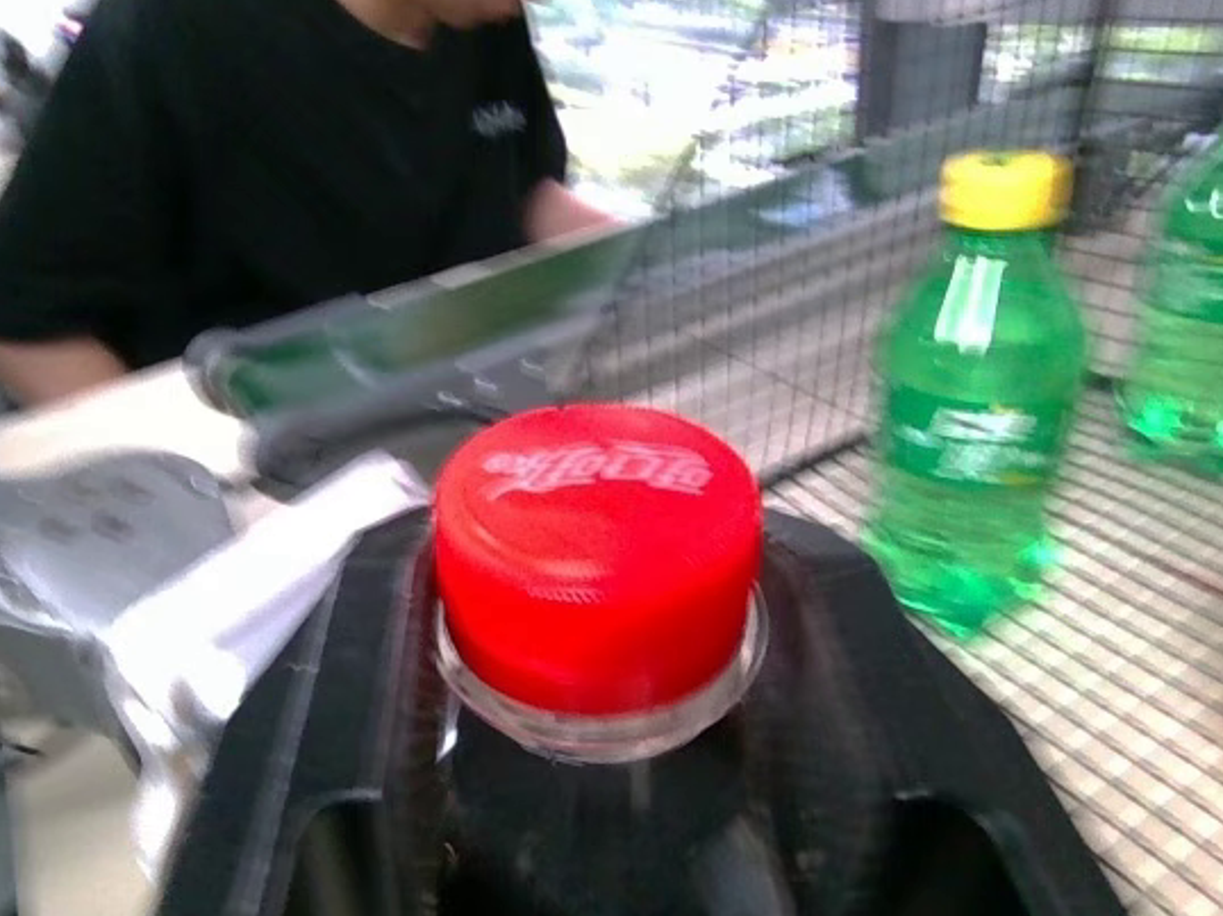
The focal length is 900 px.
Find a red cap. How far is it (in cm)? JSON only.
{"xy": [596, 526], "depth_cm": 6.9}
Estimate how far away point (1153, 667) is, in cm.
28.4
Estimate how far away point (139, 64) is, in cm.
61.9
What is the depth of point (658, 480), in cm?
7.4
